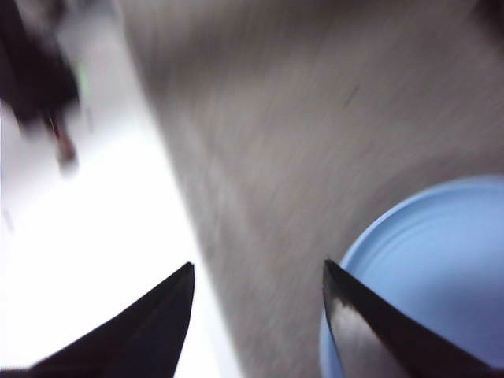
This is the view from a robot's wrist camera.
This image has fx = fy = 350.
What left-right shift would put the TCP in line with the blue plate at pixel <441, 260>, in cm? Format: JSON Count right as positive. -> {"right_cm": 11.5}
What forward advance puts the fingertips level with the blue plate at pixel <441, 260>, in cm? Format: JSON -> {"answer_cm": 8.9}
